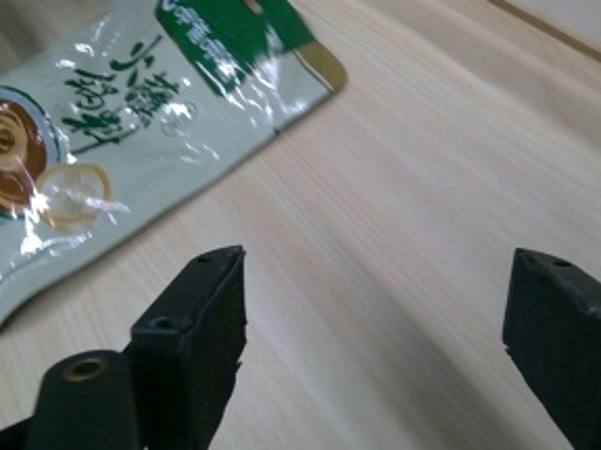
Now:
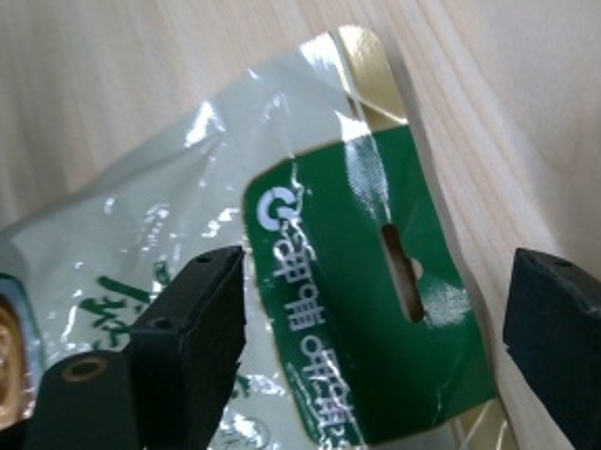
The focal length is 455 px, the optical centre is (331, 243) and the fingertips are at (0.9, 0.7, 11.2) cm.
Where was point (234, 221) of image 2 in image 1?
[151, 20]
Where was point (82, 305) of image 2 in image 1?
[66, 83]
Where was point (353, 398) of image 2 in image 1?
[235, 57]
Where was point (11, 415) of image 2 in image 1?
[22, 149]
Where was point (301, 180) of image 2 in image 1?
out of view
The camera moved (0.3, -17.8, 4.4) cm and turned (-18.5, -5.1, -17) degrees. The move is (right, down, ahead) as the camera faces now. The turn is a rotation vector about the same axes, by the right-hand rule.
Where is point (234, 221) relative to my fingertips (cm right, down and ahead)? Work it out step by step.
In image 1: (151, 20)
Lens distortion: small
With the camera's turn undone = (151, 20) rotated by (18.5, 5.1, 17) degrees = (268, -247)
Disparity in y = -247 - 221 = -468 px
Pixels from centre = -247 - 243 = -490 px
Depth = (focal length * move down - pixels from centre * move ahead) / disparity = (455 * (-17.8) - (-490) * 4.4) / (-468) = (-8099 - (-2156)) / (-468) = -5943 / (-468) = 12.7 cm
Right of the camera = (x - centre x) * depth / focal length = (234 - 331) * 12.7 / 455 = -2.7 cm
Down from the camera = (y - centre y) * depth / focal length = (221 - 243) * 12.7 / 455 = -0.6 cm
Offset = (right, down, depth) - fingertips = (-2.7, -0.6, 12.7) - (0.9, 0.7, 11.2) = (-3.6, -1.3, 1.5) cm
If I closed now, would that point be between the fingertips? no
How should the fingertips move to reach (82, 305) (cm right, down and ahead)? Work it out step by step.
In image 1: (66, 83)
Lens distortion: small
With the camera's turn undone = (66, 83) rotated by (18.5, 5.1, 17) degrees = (157, -180)
Disparity in y = -180 - 305 = -485 px
Pixels from centre = -180 - 243 = -423 px
Depth = (focal length * move down - pixels from centre * move ahead) / disparity = (455 * (-17.8) - (-423) * 4.4) / (-485) = (-8099 - (-1861.2)) / (-485) = -6237.8 / (-485) = 12.9 cm
Right of the camera = (x - centre x) * depth / focal length = (82 - 331) * 12.9 / 455 = -7.1 cm
Down from the camera = (y - centre y) * depth / focal length = (305 - 243) * 12.9 / 455 = 1.8 cm
Offset = (right, down, depth) - fingertips = (-7.1, 1.8, 12.9) - (0.9, 0.7, 11.2) = (-8.0, 1.1, 1.7) cm
If I closed now, would that point be between the fingertips? no
